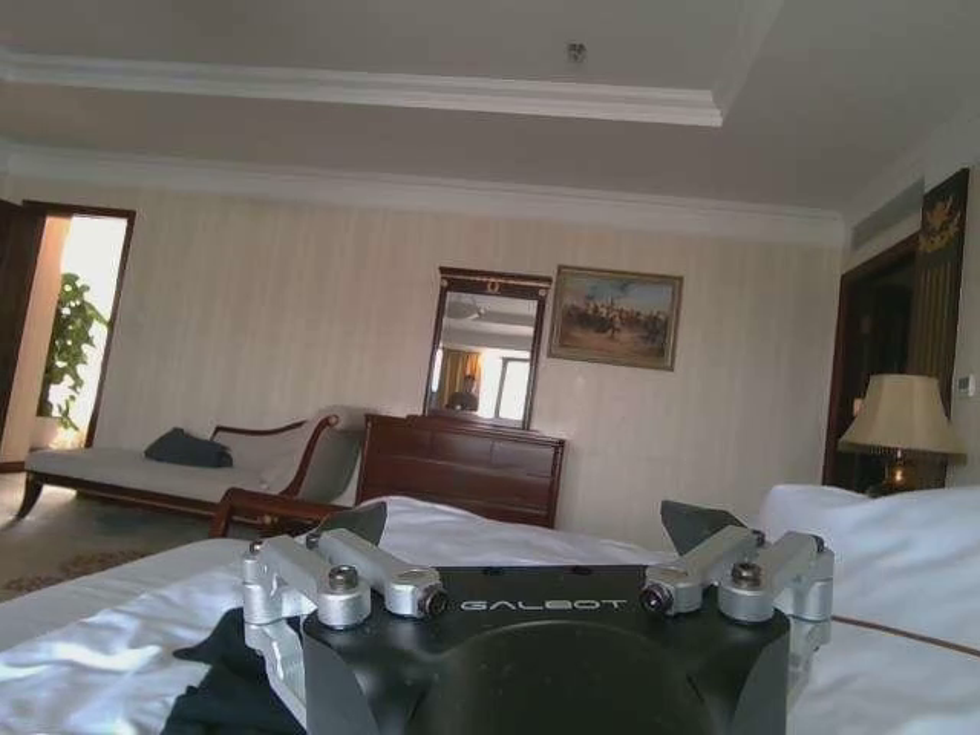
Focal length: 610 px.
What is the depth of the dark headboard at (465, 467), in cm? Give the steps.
Physical span ≈ 109.1 cm
Endpoints: (363, 454), (559, 480)
Span in pixels = sqrt((559 - 363)^2 + (480 - 454)^2) = 198 px
Distance from the camera = focal length * physical span / span in pixels = 610 * 109.1 / 198 = 336.1 cm
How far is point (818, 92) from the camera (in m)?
2.47
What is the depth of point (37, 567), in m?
2.58
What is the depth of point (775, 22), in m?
2.11
